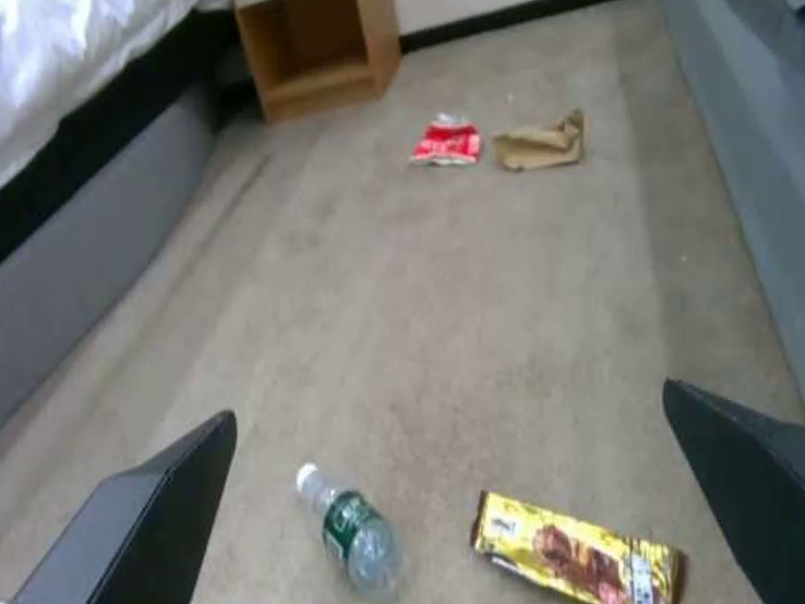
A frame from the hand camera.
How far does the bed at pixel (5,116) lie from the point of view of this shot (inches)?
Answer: 36.5
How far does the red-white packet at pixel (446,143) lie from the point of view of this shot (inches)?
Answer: 48.3
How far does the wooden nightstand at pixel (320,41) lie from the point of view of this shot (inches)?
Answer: 73.9
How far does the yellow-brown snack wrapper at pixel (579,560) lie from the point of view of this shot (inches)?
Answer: 20.8
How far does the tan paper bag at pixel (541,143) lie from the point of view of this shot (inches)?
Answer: 42.7
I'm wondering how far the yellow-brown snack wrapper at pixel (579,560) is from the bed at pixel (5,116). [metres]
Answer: 1.061
